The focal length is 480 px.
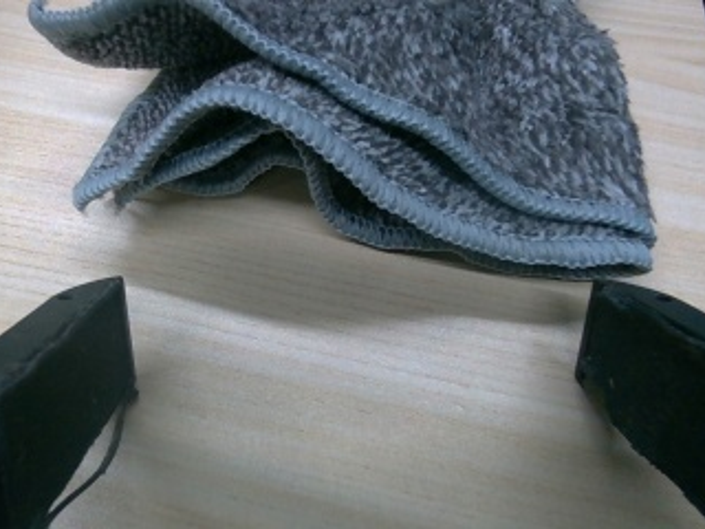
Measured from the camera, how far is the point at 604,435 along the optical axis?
96mm

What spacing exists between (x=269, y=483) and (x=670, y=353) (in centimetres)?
6.9

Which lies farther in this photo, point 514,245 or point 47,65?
point 47,65

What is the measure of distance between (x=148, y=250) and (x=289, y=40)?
0.057 m

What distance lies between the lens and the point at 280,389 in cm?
9.6

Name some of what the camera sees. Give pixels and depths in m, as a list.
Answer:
- towel (375,122): 0.090 m

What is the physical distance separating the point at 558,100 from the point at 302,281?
7.0cm

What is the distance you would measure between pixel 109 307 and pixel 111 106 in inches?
3.23

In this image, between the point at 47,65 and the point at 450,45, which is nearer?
the point at 450,45

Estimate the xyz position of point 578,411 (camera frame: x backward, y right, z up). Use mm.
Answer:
(-98, 44, -29)

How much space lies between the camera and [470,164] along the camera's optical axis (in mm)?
94

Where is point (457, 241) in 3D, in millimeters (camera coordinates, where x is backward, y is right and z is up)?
(-94, 20, 4)

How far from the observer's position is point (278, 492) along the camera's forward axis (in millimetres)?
88

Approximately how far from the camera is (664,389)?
2.93 inches

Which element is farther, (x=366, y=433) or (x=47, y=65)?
(x=47, y=65)

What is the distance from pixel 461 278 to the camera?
0.361 ft

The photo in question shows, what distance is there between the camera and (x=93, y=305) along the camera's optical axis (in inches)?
2.63

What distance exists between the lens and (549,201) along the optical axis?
9.9 cm
